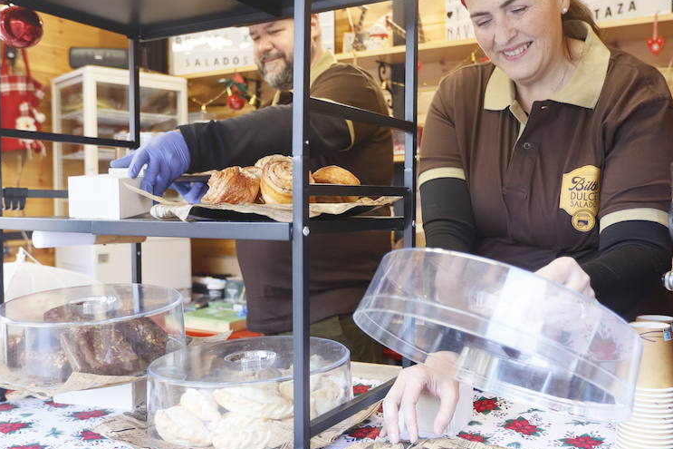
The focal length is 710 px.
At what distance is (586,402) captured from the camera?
0.61 meters

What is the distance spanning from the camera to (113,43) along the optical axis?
16.0 feet

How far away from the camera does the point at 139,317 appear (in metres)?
1.09

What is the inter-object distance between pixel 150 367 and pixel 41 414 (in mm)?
305

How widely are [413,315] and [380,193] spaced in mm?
433

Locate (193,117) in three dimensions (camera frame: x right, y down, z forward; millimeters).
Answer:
(-894, -671, 4482)

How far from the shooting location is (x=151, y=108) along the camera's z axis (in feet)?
13.3

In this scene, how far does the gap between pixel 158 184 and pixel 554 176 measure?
0.84m

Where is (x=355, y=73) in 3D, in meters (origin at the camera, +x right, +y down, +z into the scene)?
(0.05, -0.36, 1.70)

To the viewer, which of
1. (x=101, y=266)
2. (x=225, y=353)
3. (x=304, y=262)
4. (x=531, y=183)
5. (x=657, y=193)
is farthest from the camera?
(x=101, y=266)

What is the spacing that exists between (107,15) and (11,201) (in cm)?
41

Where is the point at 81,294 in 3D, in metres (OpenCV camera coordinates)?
(-0.43, 0.12, 1.22)

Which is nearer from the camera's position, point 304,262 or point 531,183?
point 304,262

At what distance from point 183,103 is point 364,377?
10.6ft

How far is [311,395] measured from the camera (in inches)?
35.3

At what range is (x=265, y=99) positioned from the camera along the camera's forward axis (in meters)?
4.00

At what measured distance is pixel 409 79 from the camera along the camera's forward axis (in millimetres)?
1131

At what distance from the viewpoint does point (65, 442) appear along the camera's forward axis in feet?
3.22

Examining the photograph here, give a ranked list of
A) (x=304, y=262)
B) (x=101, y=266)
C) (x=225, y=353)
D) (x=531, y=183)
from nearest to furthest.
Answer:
(x=304, y=262) → (x=225, y=353) → (x=531, y=183) → (x=101, y=266)

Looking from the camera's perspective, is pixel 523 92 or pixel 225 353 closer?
pixel 225 353

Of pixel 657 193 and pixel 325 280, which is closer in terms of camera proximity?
pixel 657 193

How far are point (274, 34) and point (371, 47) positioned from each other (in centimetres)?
149

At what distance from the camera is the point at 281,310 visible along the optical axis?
1.83 m
